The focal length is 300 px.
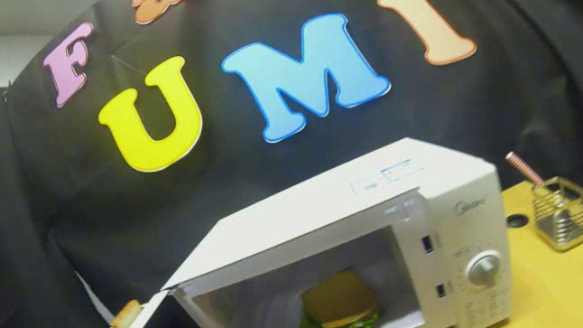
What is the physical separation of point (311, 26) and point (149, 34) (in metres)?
0.464

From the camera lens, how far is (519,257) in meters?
0.387

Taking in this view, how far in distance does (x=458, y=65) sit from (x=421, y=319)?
684 mm

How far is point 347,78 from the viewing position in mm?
685

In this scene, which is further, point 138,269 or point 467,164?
point 138,269

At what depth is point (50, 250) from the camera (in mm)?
685

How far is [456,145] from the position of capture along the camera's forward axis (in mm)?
660

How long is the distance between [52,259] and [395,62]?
1.178 m

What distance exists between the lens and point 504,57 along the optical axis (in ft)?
1.987

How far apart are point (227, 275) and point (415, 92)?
0.631m

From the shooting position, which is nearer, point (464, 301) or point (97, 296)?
point (464, 301)

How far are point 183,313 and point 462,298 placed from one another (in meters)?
0.332

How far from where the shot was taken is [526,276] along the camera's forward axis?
331 millimetres

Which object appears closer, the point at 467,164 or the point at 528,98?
the point at 467,164

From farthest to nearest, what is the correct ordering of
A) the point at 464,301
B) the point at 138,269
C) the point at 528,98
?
the point at 138,269, the point at 528,98, the point at 464,301

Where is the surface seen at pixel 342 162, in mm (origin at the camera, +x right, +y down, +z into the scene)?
(120, -8, 700)

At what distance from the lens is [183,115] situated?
0.728m

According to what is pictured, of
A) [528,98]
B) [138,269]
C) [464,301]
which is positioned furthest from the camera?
[138,269]

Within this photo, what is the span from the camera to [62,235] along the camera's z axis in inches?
28.69

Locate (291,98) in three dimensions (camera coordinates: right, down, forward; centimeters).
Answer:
(-0.2, -18.2, 70.2)

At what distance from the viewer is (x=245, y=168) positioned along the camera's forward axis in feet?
2.376

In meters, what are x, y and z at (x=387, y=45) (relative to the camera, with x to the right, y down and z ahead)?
(0.231, -0.356, 0.666)

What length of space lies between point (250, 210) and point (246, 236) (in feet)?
0.534
